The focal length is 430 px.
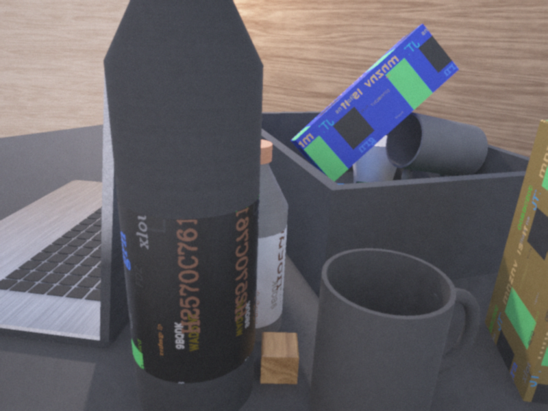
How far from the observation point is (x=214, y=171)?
22.5 cm

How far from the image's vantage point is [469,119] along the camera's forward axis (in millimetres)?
877

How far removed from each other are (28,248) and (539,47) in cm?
87.5

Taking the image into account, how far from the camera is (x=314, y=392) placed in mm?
301

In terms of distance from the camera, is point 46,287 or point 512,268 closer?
point 512,268

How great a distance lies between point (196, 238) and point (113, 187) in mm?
98

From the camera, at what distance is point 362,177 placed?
724 millimetres

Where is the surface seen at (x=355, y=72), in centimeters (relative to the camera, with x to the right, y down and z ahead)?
(19.4, -31.8, 101.6)

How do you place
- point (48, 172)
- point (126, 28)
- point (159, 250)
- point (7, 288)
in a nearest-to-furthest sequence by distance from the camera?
point (126, 28)
point (159, 250)
point (7, 288)
point (48, 172)

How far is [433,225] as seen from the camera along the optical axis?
0.443 meters

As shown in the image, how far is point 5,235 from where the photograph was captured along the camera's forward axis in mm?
511

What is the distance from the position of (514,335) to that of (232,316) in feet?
0.780

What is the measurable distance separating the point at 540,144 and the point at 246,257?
0.819 feet

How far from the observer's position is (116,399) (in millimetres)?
308

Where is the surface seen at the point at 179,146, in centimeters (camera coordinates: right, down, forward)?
(-4.8, -3.0, 21.5)

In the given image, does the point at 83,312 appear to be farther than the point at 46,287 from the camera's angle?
No

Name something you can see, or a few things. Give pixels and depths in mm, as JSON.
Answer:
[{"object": "cube", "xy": [279, 357], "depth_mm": 318}, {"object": "box", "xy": [375, 103], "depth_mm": 530}, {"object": "mug", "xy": [437, 146], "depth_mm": 540}]

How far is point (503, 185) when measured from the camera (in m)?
0.453
